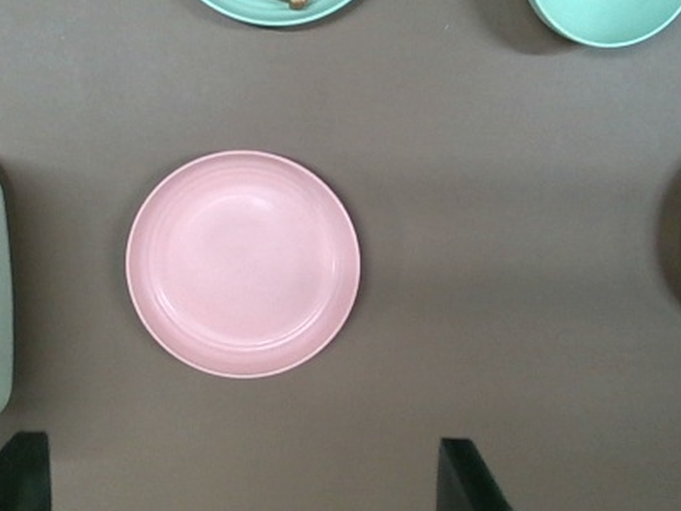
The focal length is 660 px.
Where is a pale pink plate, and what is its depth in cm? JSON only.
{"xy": [243, 265], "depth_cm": 57.6}
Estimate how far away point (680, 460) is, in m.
0.62
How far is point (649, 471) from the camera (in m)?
0.62
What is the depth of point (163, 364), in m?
0.60
